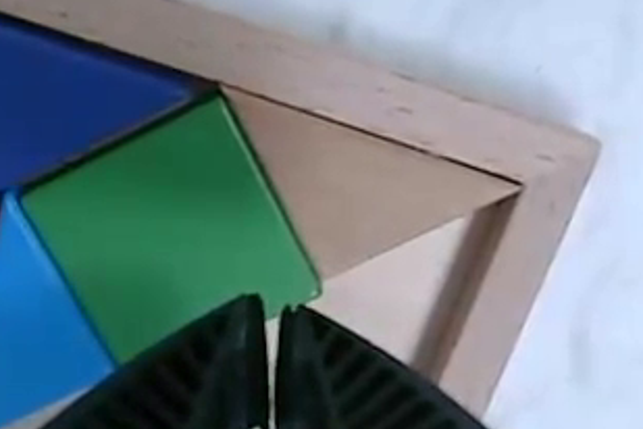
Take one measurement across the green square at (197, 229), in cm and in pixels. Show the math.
True span ≈ 3.6 cm
Edge pixels: (76, 294), (271, 191)
Apparent span = √((271 - 76)² + (294 - 191)²) = 221 px
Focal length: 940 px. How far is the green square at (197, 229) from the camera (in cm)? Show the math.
Distance = focal length · true span / apparent span = 940 · 3.6 / 221 = 15.3 cm
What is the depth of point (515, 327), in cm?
15.7
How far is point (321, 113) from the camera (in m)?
0.149
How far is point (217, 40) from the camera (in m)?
0.145
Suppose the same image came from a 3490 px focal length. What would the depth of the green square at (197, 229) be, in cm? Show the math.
Distance = focal length · true span / apparent span = 3490 · 3.6 / 221 = 56.9 cm
